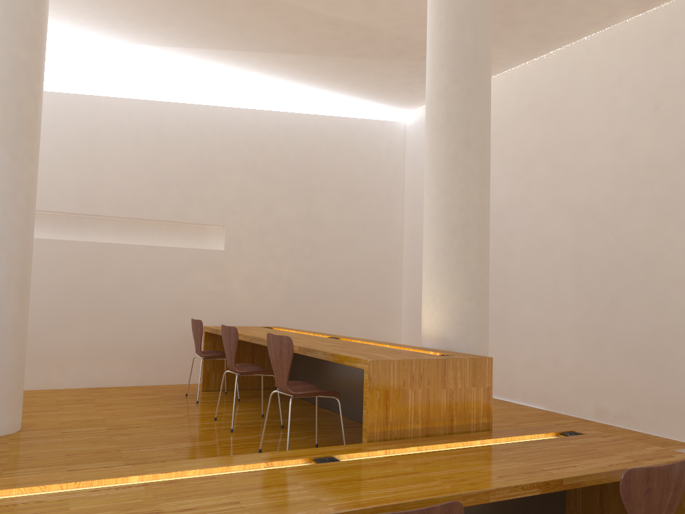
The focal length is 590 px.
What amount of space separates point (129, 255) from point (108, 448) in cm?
274

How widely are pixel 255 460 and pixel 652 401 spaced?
316cm

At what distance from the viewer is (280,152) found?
6.61m

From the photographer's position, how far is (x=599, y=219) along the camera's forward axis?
474 centimetres

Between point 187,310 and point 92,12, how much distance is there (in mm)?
2860

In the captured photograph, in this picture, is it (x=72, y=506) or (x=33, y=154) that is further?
(x=33, y=154)

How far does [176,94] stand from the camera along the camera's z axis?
623 centimetres

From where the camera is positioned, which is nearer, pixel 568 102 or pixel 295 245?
pixel 568 102

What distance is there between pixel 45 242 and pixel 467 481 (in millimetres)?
4698

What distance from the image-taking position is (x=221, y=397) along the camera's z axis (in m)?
5.25

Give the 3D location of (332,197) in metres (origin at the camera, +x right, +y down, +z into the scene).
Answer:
(-0.12, -0.69, 6.87)

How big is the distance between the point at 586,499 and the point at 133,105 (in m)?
5.19

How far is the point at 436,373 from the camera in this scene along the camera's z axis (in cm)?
299

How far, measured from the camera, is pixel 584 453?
2681 mm

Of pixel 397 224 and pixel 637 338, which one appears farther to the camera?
pixel 397 224

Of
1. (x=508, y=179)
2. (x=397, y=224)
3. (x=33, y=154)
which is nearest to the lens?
(x=33, y=154)

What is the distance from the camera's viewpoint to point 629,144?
14.9ft

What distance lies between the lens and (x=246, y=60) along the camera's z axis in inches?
230

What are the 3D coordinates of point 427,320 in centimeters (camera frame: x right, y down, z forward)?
(54, 40, 376)

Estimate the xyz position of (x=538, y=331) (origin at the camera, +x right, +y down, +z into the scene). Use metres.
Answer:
(1.73, 0.66, 5.24)

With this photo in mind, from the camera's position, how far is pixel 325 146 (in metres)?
6.86

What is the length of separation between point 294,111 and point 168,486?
5.39 meters

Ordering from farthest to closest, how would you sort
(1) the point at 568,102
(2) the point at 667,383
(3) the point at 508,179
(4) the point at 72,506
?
(3) the point at 508,179, (1) the point at 568,102, (2) the point at 667,383, (4) the point at 72,506
